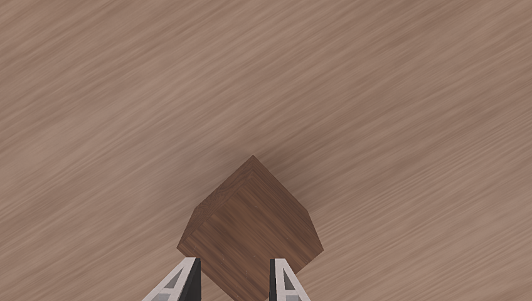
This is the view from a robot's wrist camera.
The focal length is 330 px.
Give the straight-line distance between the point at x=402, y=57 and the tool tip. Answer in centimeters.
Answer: 13.9 cm
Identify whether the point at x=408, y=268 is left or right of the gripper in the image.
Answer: right
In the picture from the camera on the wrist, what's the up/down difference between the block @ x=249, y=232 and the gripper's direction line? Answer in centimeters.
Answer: 0.5 cm up
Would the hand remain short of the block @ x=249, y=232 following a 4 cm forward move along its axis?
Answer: no
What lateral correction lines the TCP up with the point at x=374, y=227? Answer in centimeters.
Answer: 7.5 cm to the right
